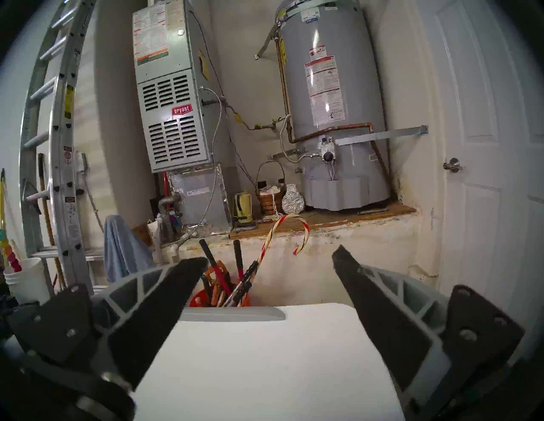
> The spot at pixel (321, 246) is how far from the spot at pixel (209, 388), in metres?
about 1.068 metres
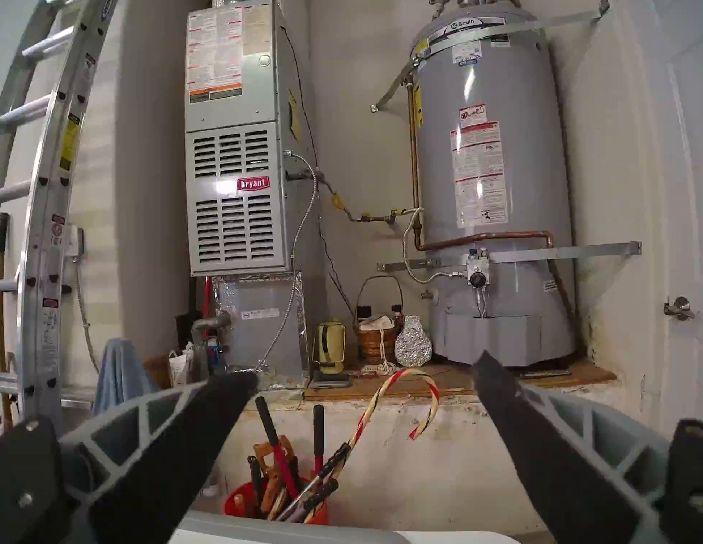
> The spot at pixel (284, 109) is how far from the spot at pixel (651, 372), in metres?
about 1.547 metres
